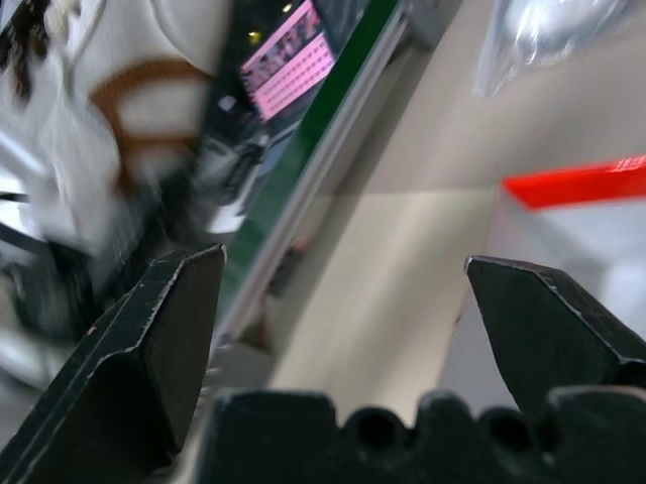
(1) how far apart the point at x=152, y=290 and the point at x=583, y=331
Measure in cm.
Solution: 7.4 centimeters
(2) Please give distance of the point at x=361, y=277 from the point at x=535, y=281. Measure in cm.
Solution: 28.1 centimeters
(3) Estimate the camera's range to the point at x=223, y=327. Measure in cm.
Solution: 35.9 centimeters
